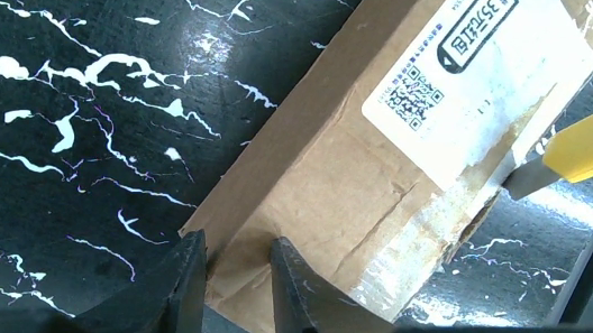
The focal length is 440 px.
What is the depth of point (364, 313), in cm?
8.3
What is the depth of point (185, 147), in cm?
20.6
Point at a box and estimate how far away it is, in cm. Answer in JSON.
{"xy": [377, 164], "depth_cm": 14.9}
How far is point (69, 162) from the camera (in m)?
0.195
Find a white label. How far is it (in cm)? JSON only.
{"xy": [503, 40], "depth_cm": 14.9}
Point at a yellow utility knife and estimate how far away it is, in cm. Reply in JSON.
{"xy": [573, 158], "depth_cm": 13.6}
